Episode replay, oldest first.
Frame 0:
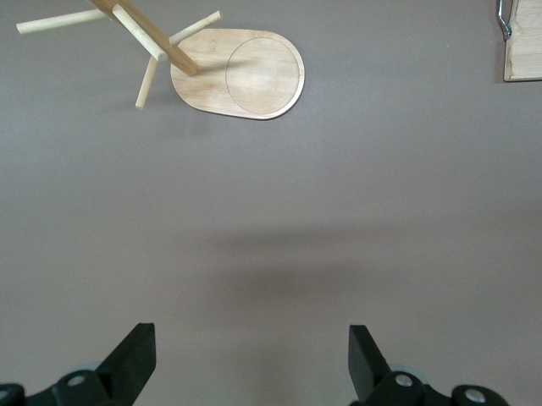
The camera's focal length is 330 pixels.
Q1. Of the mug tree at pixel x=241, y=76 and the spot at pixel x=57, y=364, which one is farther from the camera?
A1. spot at pixel x=57, y=364

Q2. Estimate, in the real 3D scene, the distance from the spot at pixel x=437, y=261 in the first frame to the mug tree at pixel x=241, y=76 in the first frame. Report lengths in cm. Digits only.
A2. 45.0

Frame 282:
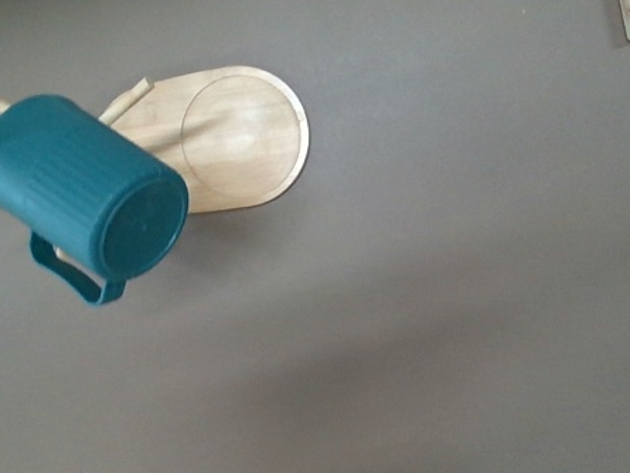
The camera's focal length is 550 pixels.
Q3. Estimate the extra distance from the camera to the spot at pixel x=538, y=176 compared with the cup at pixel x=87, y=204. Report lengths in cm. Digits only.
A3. 25.6

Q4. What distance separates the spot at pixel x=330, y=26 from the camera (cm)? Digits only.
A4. 54.2

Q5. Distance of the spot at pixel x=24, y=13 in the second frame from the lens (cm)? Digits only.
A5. 55.3

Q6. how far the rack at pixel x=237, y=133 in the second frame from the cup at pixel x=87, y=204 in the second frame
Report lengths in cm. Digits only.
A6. 27.6

